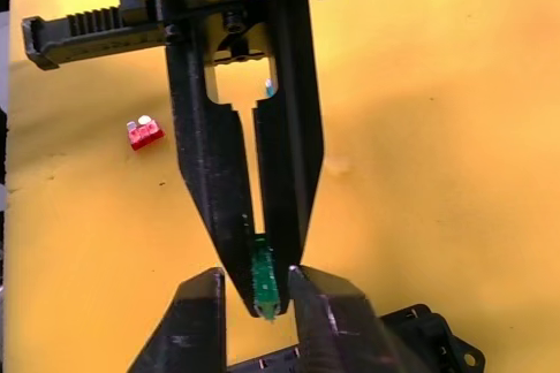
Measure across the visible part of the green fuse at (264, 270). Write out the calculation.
Physical size ~ 2.1 cm
Edges: (263, 234), (267, 319)
Apparent size = sqrt((267 - 263)**2 + (319 - 234)**2) = 85 px
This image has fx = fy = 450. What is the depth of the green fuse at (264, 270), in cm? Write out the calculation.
Distance from the camera = focal length * physical size / apparent size = 450 * 2.1 / 85 = 11.1 cm
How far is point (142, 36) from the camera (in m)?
0.12
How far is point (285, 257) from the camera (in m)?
0.11
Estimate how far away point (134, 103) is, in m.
0.27
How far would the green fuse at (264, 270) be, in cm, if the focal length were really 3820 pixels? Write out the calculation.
Distance from the camera = focal length * physical size / apparent size = 3820 * 2.1 / 85 = 94.4 cm
